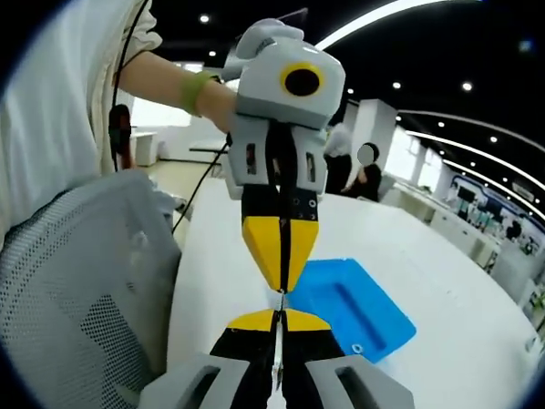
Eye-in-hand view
What is the depth value of point (429, 143)? Tell me briefly. Approximately 4.26 m.
Estimate the real-world distance between point (144, 108) and point (201, 158). Tell me briefly. About 1.91 m, straight-line.
Can you measure point (151, 307) to point (403, 158)? Tell me briefly. Around 5.89 m, point to point.
Under 2 m from the camera, point (201, 158)? No
